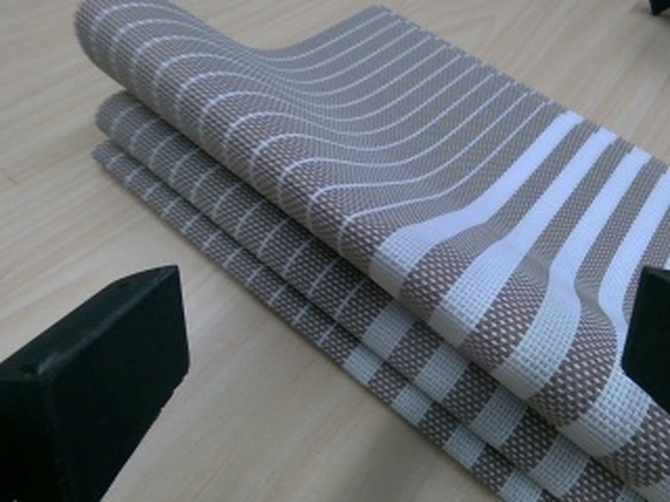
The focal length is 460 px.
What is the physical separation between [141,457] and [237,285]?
7.1 cm

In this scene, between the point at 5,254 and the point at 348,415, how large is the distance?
0.154 metres

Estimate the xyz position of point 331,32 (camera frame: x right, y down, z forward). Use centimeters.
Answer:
(-0.2, -14.9, 31.0)

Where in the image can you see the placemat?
[423, 199]

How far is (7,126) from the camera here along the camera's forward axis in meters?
0.233

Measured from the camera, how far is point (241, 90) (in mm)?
175

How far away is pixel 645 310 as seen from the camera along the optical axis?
8.1 cm

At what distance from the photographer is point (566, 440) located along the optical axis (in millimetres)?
138

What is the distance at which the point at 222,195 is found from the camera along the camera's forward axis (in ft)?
0.603

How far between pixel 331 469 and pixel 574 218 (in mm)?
175

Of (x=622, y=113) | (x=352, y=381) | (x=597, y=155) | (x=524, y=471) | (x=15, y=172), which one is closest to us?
(x=524, y=471)

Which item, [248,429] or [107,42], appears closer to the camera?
[248,429]

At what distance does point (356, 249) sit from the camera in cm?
14.1

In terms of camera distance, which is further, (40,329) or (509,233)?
(509,233)

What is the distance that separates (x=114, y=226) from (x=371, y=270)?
0.127 metres

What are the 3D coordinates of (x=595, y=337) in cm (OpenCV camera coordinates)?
(7.7, 2.6, 13.0)

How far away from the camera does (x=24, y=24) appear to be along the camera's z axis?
0.281 metres

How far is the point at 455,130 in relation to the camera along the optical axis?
10.34 inches
